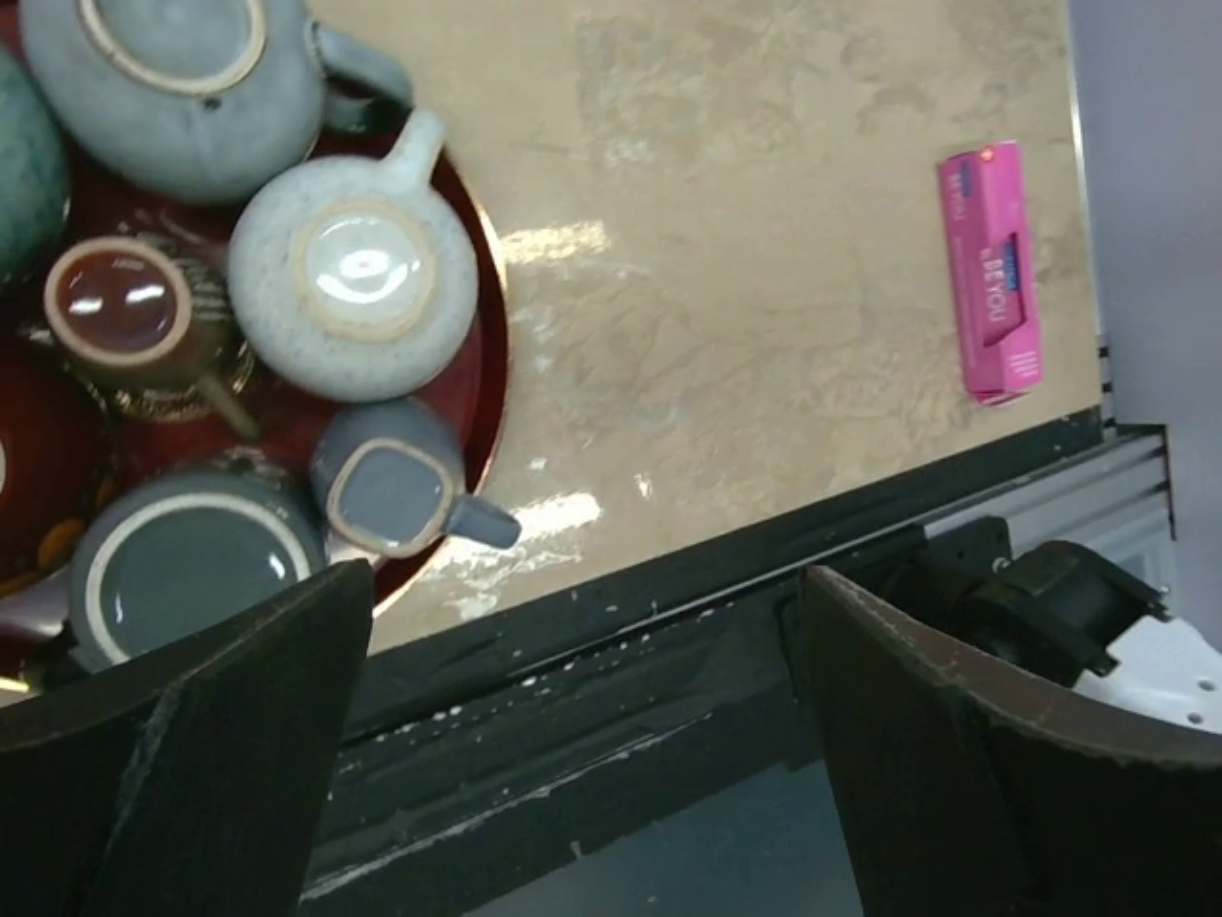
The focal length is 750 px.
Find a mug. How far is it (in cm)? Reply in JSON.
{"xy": [388, 478], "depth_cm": 27.8}
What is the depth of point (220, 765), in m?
0.092
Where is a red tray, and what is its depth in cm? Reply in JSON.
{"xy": [468, 392], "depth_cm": 37.5}
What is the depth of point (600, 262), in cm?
40.7
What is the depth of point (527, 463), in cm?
39.9
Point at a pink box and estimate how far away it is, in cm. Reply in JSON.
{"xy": [982, 180], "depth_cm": 47.2}
